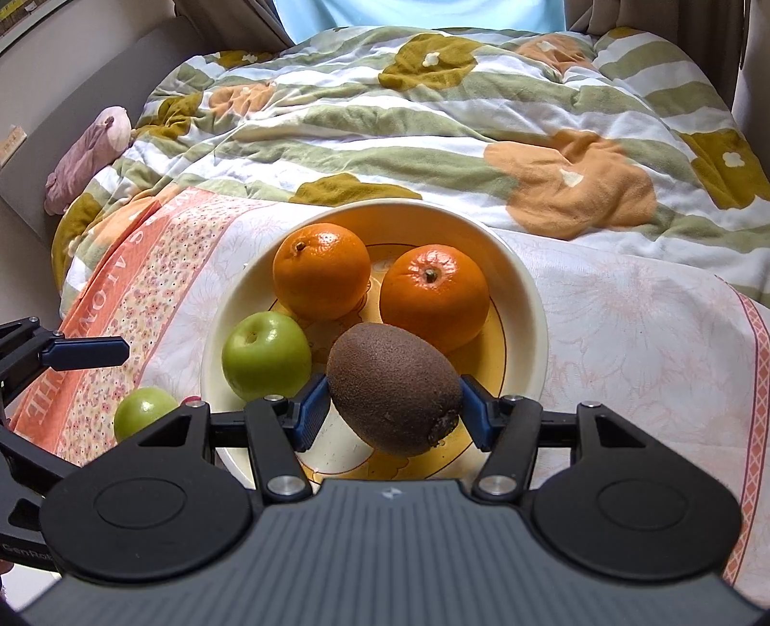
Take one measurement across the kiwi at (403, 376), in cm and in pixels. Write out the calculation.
Real span ~ 4.2 cm
Edge pixels: (349, 425), (435, 348)
Span in pixels = sqrt((435 - 349)**2 + (425 - 348)**2) = 115 px
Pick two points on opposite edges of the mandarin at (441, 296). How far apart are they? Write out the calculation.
Real span ~ 5.8 cm
Edge pixels: (388, 269), (486, 319)
Span in pixels = sqrt((486 - 388)**2 + (319 - 269)**2) = 110 px
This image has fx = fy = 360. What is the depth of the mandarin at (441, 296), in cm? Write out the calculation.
Depth = focal length * real span / span in pixels = 360 * 5.8 / 110 = 19.0 cm
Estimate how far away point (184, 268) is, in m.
0.316
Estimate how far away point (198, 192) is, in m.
0.433
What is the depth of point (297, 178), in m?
0.671
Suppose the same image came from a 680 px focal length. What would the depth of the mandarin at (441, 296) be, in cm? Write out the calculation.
Depth = focal length * real span / span in pixels = 680 * 5.8 / 110 = 35.9 cm
